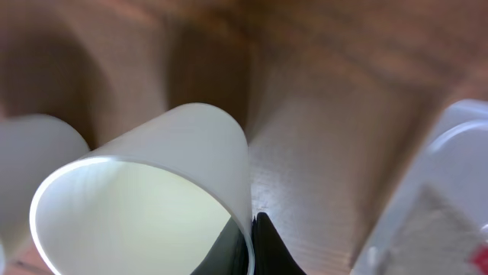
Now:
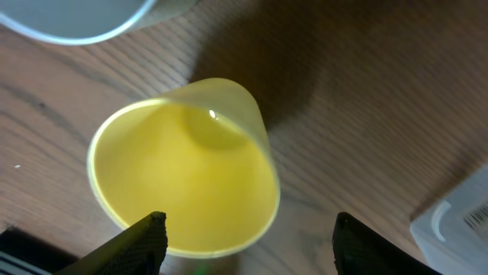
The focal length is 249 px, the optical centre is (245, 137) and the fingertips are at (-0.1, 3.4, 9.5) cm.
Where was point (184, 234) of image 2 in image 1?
out of view
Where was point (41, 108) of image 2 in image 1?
[20, 265]
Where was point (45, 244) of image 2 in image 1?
out of view
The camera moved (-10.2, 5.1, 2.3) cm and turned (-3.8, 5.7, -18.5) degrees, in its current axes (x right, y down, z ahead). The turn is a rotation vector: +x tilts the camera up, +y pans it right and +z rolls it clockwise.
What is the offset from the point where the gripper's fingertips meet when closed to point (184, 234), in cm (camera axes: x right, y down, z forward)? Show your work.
Same point in image 1: out of view, so can't triangulate
Depth ≈ 12.3 cm
Right of the camera = (x - centre x) · depth / focal length = (184 - 245) · 12.3 / 249 = -3.0 cm
Down from the camera = (y - centre y) · depth / focal length = (234 - 137) · 12.3 / 249 = 4.8 cm
Offset = (right, down, depth) - fingertips = (-3.0, 4.8, 12.3) - (-0.1, 3.4, 9.5) = (-2.9, 1.4, 2.8) cm
Between the fingers? no
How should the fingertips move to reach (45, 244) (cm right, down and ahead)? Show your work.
Same point in image 1: out of view, so can't triangulate
Depth ≈ 24.7 cm
Right of the camera ≈ -20.2 cm
Down from the camera ≈ 10.7 cm
Offset = (right, down, depth) - fingertips = (-20.2, 10.7, 24.7) - (-0.1, 3.4, 9.5) = (-20.1, 7.3, 15.2) cm
Between the fingers? no
